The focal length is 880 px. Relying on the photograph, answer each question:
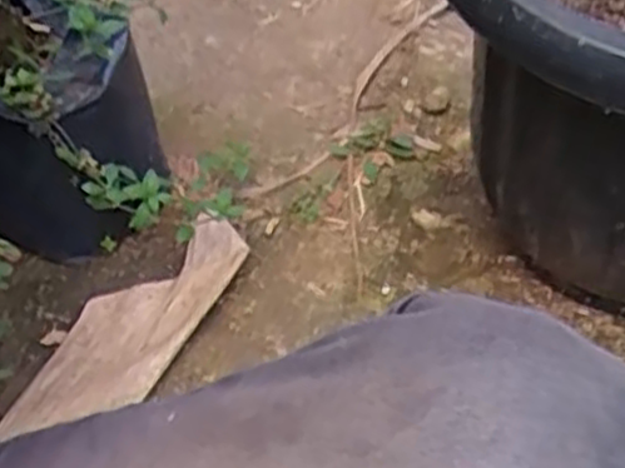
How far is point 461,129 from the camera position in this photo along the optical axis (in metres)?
1.087

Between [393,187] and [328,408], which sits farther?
[393,187]

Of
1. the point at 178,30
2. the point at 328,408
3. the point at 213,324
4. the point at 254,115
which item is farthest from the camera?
the point at 178,30

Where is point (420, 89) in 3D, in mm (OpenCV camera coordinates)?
(139, -187, 1156)

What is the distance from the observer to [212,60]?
4.066 feet

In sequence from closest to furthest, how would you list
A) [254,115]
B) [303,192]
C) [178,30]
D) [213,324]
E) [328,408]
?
[328,408] < [213,324] < [303,192] < [254,115] < [178,30]

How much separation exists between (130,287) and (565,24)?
21.12 inches

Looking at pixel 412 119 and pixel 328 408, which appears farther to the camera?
pixel 412 119

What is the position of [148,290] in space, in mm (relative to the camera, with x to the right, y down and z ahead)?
(-173, 60, 928)

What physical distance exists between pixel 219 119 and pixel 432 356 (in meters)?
0.909

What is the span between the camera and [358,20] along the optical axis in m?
1.284

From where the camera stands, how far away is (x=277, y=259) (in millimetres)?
958

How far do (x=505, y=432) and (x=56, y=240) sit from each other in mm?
789

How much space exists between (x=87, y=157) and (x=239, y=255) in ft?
0.609

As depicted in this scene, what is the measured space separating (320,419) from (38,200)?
714 mm

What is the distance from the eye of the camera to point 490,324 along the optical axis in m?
0.281

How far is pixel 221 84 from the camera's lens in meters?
1.199

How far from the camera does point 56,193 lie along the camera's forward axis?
0.898m

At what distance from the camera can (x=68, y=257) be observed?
97.4 centimetres

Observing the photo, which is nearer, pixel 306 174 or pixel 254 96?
pixel 306 174

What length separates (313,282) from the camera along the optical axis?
92.8 centimetres

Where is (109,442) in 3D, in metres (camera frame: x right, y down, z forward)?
(-0.082, 0.084, 0.352)

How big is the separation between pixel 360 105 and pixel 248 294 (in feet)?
1.153
